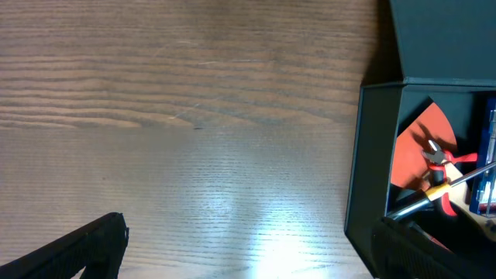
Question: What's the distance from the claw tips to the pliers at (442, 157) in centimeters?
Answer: Approx. 25.6 cm.

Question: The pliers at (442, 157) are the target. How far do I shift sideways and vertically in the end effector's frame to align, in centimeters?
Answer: 19.8 cm right and 5.7 cm down.

